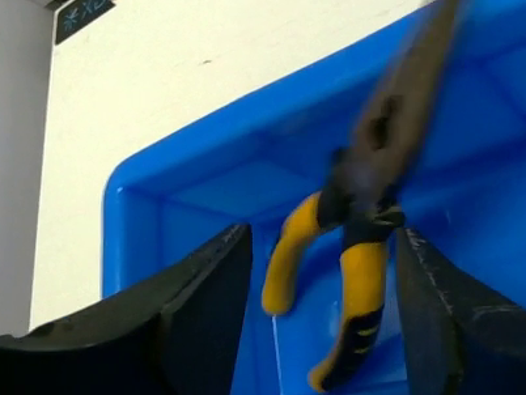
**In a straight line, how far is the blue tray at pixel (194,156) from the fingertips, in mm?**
That's about 56 millimeters.

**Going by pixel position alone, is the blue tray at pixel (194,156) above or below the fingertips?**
In the camera image, the blue tray at pixel (194,156) is above the fingertips.

